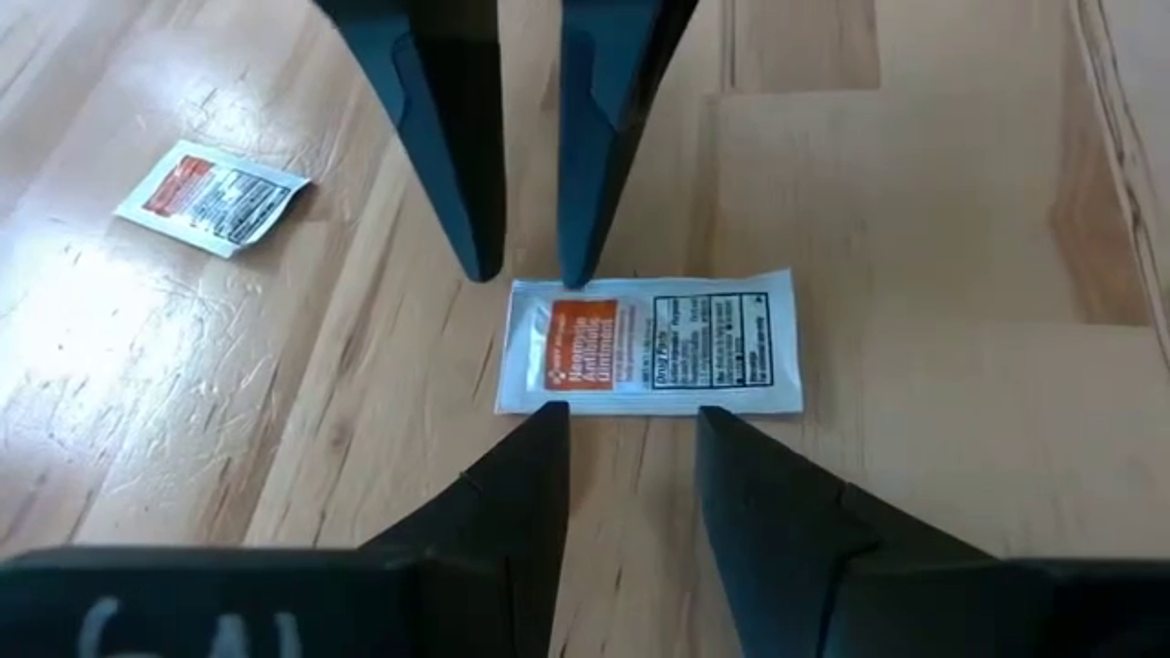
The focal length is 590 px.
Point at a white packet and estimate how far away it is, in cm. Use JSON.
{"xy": [631, 346], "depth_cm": 13.0}
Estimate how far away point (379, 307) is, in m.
0.15
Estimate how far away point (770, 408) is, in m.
0.12
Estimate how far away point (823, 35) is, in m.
0.17
